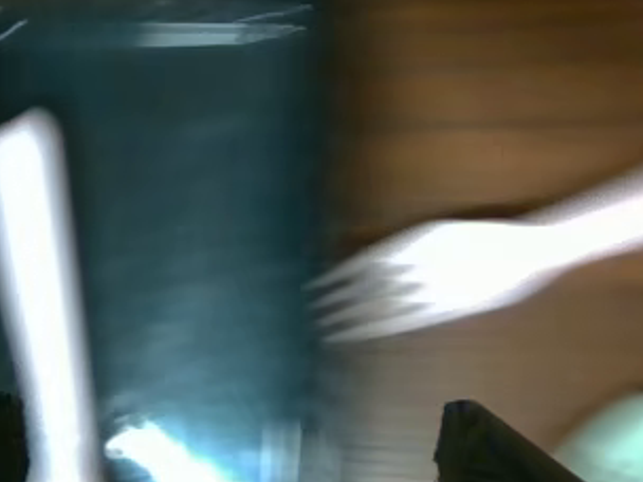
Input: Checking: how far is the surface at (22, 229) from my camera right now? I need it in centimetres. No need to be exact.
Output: 21cm
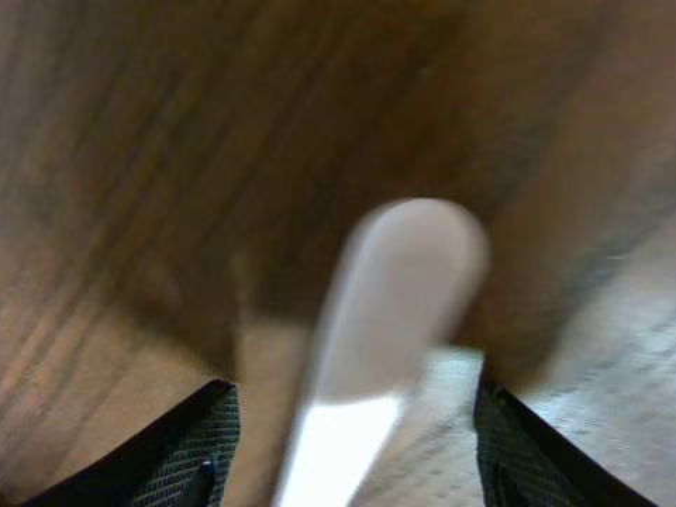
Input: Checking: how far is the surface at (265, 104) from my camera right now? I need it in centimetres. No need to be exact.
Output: 8cm
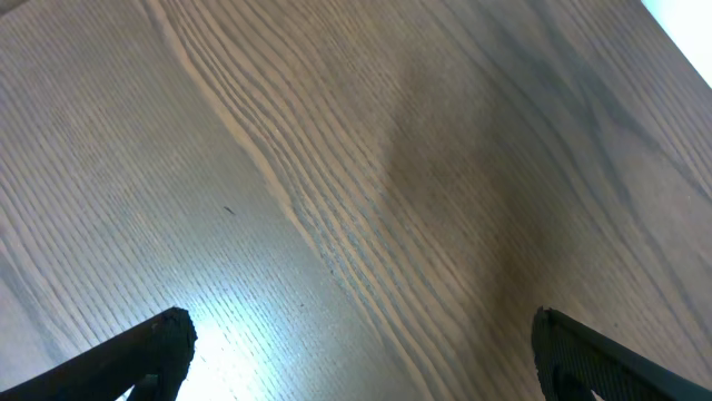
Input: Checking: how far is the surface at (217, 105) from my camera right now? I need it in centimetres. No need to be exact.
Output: 28cm
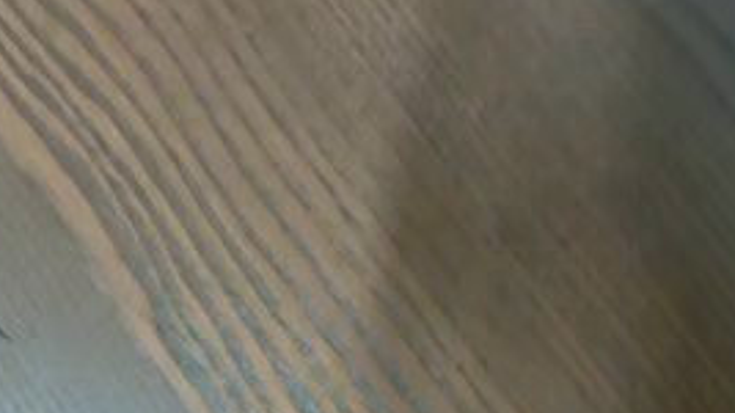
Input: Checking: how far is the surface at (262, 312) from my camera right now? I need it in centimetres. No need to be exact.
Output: 28cm
